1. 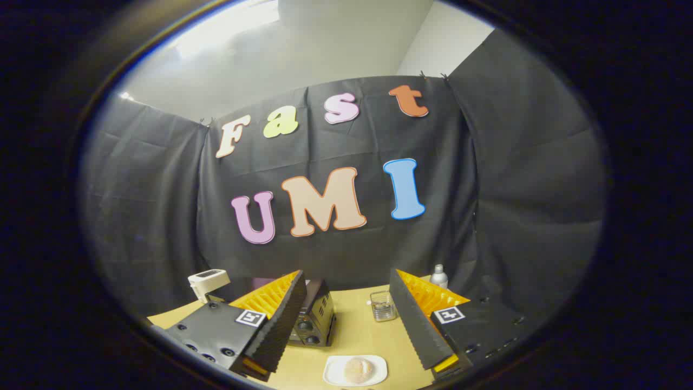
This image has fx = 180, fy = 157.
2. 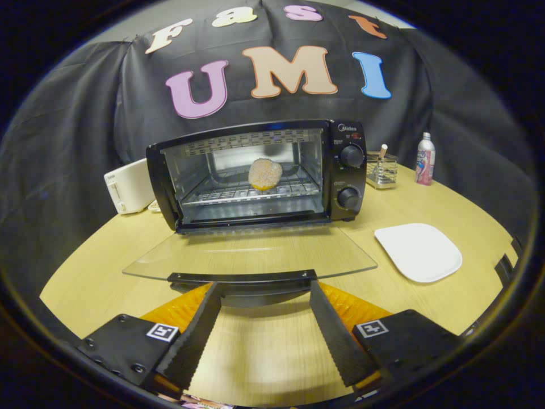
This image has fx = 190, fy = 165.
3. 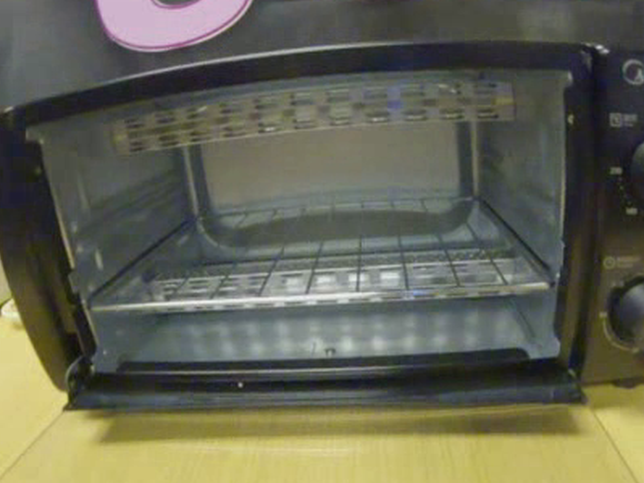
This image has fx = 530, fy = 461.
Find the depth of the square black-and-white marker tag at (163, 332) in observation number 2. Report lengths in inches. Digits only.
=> 2.1
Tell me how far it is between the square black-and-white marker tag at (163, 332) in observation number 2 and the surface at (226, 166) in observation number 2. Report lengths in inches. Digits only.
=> 18.7
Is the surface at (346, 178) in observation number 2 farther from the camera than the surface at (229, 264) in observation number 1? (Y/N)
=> N
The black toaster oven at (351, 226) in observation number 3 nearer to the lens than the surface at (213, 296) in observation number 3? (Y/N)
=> N
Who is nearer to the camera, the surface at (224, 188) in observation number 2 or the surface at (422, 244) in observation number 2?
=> surface at (422, 244) in observation number 2
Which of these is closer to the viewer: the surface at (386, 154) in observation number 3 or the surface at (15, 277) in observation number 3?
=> surface at (15, 277) in observation number 3
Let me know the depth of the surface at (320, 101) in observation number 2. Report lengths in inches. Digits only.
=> 24.9
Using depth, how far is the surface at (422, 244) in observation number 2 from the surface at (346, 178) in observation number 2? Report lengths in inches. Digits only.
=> 7.4
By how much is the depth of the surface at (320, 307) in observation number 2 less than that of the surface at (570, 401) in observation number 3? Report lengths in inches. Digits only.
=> 4.9
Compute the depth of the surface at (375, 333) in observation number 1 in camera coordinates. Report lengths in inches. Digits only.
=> 15.8
